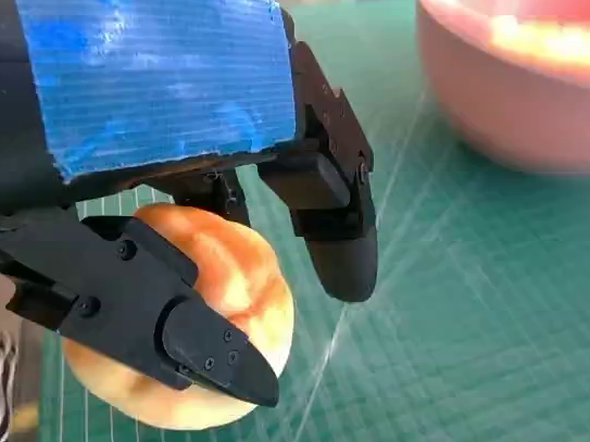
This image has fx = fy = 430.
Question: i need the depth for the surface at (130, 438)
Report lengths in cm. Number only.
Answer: 17.2

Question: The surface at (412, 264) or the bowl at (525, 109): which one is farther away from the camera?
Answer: surface at (412, 264)

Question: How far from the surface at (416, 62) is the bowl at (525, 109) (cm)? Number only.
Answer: 18.9

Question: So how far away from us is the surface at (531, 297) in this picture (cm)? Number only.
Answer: 21.7

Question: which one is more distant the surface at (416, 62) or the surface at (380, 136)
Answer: surface at (416, 62)

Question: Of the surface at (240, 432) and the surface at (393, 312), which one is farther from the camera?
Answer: surface at (393, 312)

